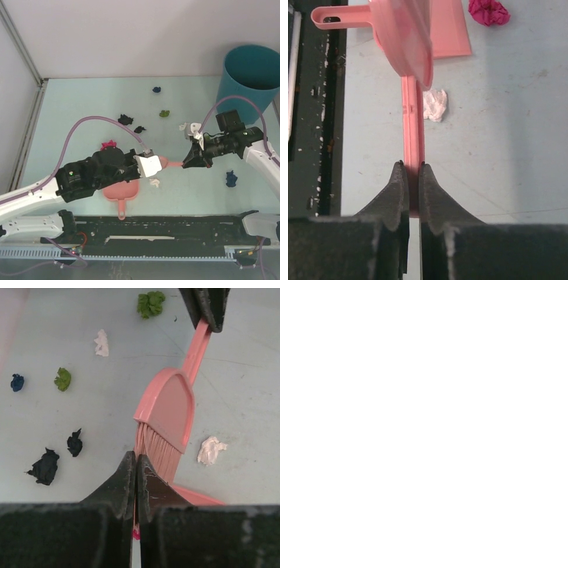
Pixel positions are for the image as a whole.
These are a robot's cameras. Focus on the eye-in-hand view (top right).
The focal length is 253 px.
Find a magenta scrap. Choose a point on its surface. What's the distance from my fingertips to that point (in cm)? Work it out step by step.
Where the fingertips would meet: at (415, 168), depth ~ 14.9 cm
Magenta scrap: at (488, 12), depth ~ 32.5 cm
Forward = object depth - fingertip depth = 32.5 - 14.9 = 17.6 cm
Right of the fingertips ~ 9.3 cm
Down from the fingertips ~ -18.4 cm
Total distance = sqrt(forward**2 + right**2 + down**2) = sqrt(17.6**2 + 9.3**2 + (-18.4)**2) = 27.1 cm
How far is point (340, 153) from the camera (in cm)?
34.0
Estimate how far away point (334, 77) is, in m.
0.363
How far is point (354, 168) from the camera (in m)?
0.331
